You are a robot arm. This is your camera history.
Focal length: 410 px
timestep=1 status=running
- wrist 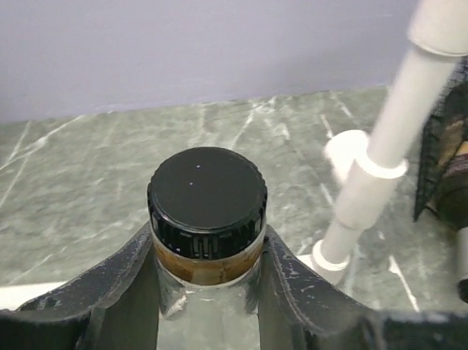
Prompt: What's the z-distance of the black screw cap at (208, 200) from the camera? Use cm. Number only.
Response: 9.3

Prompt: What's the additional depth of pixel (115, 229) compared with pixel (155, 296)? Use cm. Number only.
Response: 31.9

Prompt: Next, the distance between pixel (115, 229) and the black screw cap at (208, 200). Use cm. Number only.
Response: 36.0

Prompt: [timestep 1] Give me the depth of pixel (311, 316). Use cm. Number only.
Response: 6.8

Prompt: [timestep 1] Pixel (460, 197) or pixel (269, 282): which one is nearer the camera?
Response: pixel (269, 282)

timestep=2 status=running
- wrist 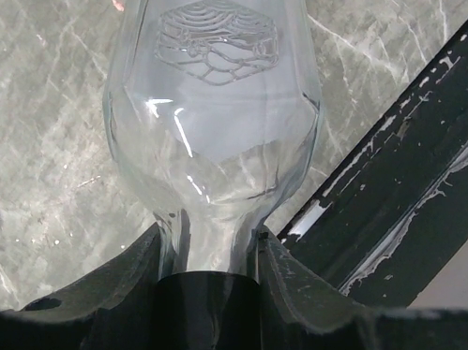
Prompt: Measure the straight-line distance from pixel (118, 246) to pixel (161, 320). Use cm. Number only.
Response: 18.6

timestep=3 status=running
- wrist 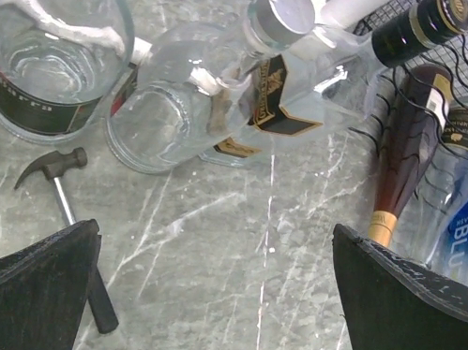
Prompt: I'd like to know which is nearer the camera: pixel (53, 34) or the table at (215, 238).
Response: pixel (53, 34)

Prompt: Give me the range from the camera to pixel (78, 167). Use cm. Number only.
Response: 37.7

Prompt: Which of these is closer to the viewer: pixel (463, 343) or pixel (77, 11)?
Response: pixel (463, 343)

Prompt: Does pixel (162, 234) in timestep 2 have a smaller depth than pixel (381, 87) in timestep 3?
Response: yes

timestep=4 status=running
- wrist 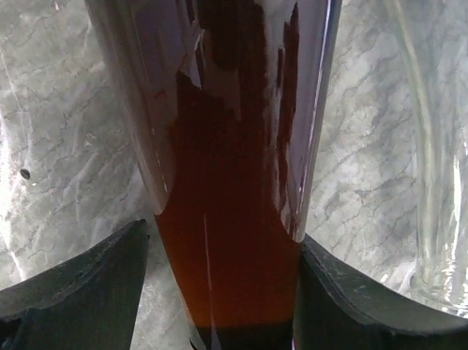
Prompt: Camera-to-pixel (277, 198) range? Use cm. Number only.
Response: 9.5

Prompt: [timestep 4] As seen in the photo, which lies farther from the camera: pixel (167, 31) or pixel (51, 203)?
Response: pixel (51, 203)

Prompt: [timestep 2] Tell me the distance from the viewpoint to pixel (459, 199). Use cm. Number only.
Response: 31.2

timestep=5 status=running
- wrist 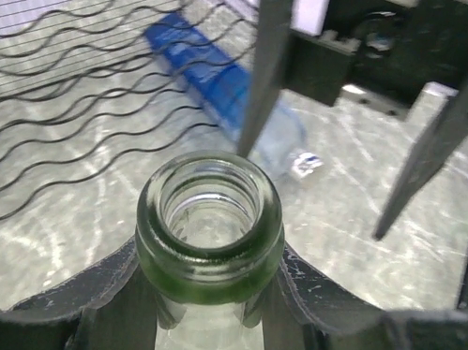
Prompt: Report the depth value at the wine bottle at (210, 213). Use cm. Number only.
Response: 11.9

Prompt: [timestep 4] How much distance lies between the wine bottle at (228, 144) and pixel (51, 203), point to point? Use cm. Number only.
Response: 8.5

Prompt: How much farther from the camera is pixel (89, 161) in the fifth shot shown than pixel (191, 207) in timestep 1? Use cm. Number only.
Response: 39.3

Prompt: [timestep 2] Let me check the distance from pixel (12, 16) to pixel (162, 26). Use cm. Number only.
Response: 18.1

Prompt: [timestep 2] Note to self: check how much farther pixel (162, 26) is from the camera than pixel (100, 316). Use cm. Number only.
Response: 6.0

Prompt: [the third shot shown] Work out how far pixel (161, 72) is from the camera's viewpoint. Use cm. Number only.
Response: 29.2

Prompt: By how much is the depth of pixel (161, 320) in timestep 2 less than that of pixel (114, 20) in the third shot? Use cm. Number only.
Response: 14.5

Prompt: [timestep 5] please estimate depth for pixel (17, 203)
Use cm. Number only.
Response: 44.0

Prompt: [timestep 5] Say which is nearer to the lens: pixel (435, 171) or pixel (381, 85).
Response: pixel (435, 171)

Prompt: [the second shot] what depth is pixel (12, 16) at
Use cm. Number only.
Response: 25.3

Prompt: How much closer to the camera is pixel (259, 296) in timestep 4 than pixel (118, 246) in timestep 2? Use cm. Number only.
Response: 18.1

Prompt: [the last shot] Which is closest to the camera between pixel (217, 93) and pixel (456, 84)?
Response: pixel (456, 84)

